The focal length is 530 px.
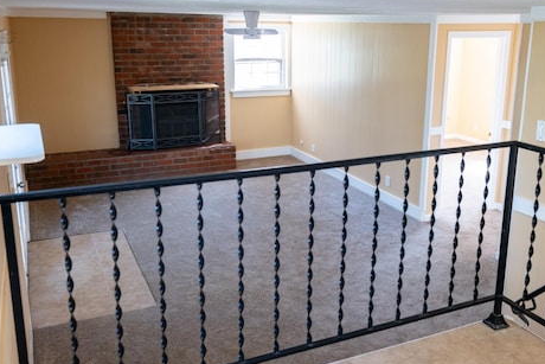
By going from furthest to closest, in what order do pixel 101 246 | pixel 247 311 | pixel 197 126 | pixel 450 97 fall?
pixel 450 97 → pixel 197 126 → pixel 101 246 → pixel 247 311

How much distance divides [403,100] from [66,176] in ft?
14.8

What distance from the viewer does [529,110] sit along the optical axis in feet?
11.5

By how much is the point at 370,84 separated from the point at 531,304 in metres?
3.94

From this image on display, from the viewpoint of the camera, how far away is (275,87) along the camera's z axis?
9.02 metres

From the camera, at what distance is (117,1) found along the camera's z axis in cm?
291

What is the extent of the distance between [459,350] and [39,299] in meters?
3.43

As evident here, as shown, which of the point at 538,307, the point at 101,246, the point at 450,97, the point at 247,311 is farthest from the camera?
the point at 450,97

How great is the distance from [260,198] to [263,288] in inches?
97.7

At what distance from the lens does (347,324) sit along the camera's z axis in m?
4.11

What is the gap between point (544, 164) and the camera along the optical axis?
11.1 ft

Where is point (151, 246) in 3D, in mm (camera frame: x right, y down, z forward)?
(-1245, 656, 5587)

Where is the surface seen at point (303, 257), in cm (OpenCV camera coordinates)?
(31, 75, 527)

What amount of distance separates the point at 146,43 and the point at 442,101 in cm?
426

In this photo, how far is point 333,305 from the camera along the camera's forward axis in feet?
14.4

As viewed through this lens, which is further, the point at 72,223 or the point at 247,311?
the point at 72,223

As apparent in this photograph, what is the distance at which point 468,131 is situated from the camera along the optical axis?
32.4 ft

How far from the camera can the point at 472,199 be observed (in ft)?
22.3

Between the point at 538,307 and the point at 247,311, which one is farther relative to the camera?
the point at 247,311

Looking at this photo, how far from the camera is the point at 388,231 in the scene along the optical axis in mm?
5880

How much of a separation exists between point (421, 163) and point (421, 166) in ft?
0.14

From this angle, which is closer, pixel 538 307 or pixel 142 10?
pixel 538 307

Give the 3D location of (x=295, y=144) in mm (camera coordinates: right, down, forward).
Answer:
(403, -657, 9171)
